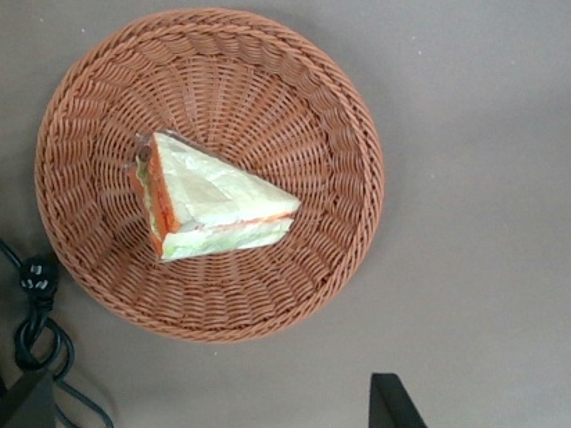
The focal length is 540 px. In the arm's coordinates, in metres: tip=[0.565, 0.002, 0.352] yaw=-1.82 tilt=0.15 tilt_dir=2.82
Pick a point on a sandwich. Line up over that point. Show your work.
Sandwich: at (207, 208)
Spot straight below the gripper: (243, 149)
Offset right in the image ≈ -0.027 m
Offset up in the image ≈ -0.025 m
Image right, in the arm's axes = (cos(yaw), sin(yaw)) = (cos(-1.82), sin(-1.82)) = (-0.247, -0.969)
Image up, in the arm's axes = (-sin(yaw), cos(yaw)) = (0.969, -0.247)
Move = offset right × image right + offset up × image up = -0.027 × (-0.247, -0.969) + (-0.025) × (0.969, -0.247) = (-0.018, 0.032) m
New position = tip + move = (0.565, 0.002) + (-0.018, 0.032) = (0.547, 0.034) m
Distance to move = √((-0.018)² + 0.032²) = 0.037 m
Lined up before the move (within 0.02 m)? 0.037 ≥ 0.02, so no
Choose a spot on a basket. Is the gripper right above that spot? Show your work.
Basket: at (229, 78)
Spot straight below the gripper: (243, 149)
Offset right in the image ≈ -0.012 m
Offset up in the image ≈ 0.064 m
Image right, in the arm's axes = (cos(yaw), sin(yaw)) = (cos(-1.82), sin(-1.82)) = (-0.247, -0.969)
Image up, in the arm's axes = (-sin(yaw), cos(yaw)) = (0.969, -0.247)
Move = offset right × image right + offset up × image up = -0.012 × (-0.247, -0.969) + 0.064 × (0.969, -0.247) = (0.065, -0.004) m
New position = tip + move = (0.565, 0.002) + (0.065, -0.004) = (0.630, -0.002) m
Distance to move = √(0.065² + (-0.004)²) = 0.065 m
Lined up (within 0.02 m)? 0.065 ≥ 0.02, so no
